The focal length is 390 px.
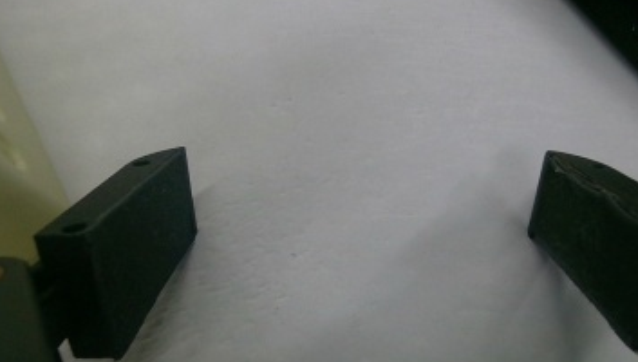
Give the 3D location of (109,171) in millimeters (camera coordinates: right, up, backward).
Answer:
(-57, 3, -109)

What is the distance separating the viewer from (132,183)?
73mm

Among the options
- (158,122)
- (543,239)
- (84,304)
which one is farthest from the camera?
(158,122)

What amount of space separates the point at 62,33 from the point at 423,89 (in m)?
0.117

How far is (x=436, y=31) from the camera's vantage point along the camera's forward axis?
12.8 cm

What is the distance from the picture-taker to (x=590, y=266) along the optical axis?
0.072 m

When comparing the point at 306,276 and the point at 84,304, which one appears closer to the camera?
the point at 84,304

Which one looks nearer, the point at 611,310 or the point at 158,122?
the point at 611,310

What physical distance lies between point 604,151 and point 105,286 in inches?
5.02

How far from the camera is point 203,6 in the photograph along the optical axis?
13.4cm

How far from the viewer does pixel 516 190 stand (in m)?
0.104

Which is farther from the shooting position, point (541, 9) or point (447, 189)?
point (541, 9)

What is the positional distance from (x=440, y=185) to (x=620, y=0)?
9.4 centimetres

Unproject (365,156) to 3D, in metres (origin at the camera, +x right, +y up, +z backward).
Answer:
(0.013, 0.007, -0.109)

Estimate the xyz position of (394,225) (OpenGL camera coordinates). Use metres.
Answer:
(0.020, -0.011, -0.100)

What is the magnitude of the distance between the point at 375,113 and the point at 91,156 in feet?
0.263

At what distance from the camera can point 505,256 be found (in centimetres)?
9.6

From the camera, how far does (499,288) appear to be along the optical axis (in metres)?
0.093

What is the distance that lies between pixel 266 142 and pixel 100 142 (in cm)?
4.6

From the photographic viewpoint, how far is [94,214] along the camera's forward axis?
0.064 meters

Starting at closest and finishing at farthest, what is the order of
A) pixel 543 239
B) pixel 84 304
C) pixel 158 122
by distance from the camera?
pixel 84 304
pixel 543 239
pixel 158 122

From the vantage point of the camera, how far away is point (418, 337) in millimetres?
89

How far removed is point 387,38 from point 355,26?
12 millimetres
